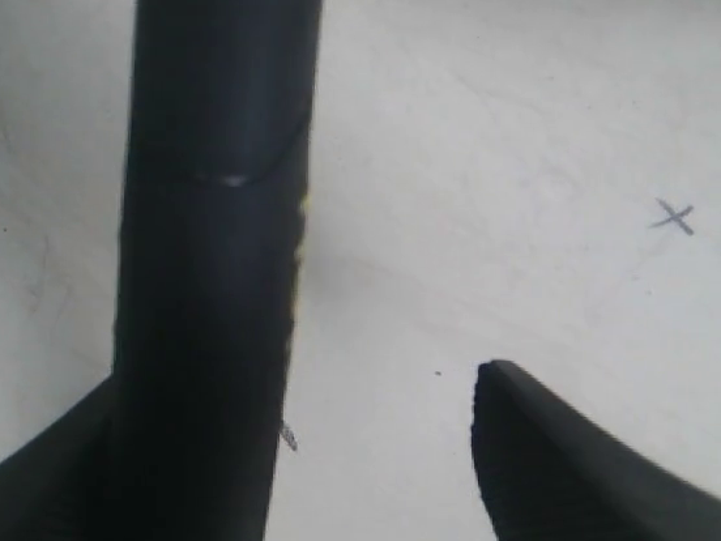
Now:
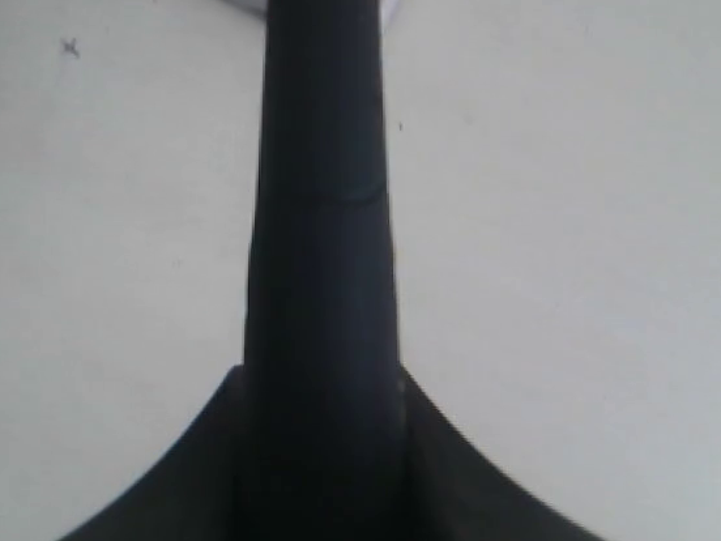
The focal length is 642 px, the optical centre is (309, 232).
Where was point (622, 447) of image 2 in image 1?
out of view
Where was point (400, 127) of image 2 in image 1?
out of view
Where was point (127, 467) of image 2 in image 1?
out of view
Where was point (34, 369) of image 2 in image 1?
out of view
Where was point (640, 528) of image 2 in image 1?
out of view
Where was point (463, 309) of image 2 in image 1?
out of view
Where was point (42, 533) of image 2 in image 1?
out of view
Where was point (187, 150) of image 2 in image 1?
out of view
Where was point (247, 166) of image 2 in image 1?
out of view
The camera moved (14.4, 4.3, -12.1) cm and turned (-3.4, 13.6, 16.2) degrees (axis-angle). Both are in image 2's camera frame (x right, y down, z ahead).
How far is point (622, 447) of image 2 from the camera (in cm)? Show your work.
Match in image 1: out of view, so can't triangulate
Depth by eye ~ 26.7 cm
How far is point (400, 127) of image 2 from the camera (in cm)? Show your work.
Match in image 1: out of view, so can't triangulate
Depth by eye ~ 27.9 cm
